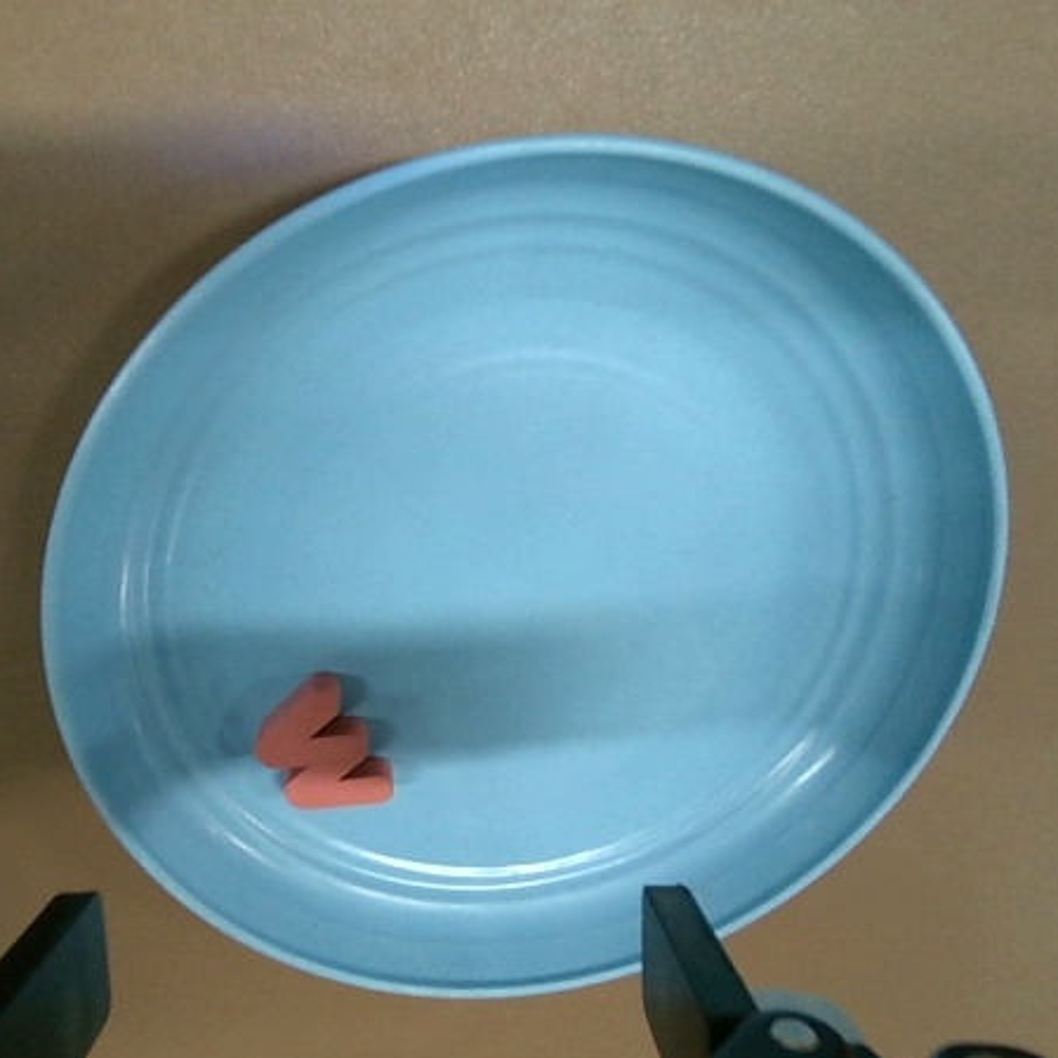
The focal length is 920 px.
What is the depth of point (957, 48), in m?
0.17
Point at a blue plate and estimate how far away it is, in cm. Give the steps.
Pixel: (585, 446)
Endpoints: (71, 748), (978, 377)
Apparent size = √((978 − 71)² + (748 − 377)²) = 980 px
Real size ≈ 19.1 cm
Distance from the camera = focal length × real size / apparent size = 920 × 19.1 / 980 = 17.9 cm
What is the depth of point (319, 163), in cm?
16.5
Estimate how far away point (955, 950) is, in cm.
28.1
